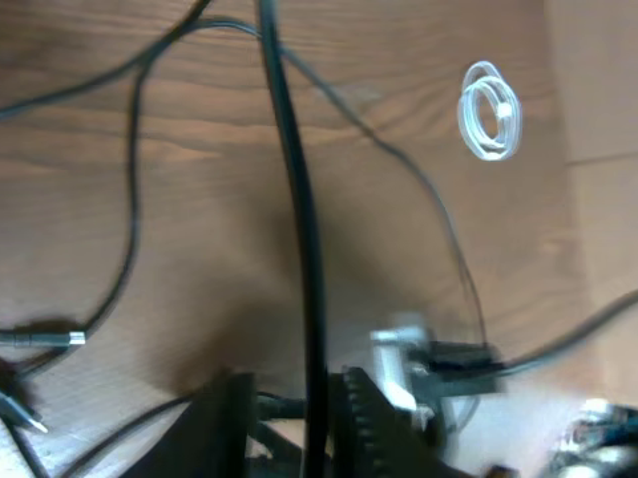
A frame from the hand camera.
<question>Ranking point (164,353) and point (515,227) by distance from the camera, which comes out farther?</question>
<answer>Point (515,227) is further away.</answer>
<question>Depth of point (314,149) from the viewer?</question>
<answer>I'd say 35.3 cm.</answer>
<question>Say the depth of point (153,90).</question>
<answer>Its depth is about 26.3 cm.</answer>
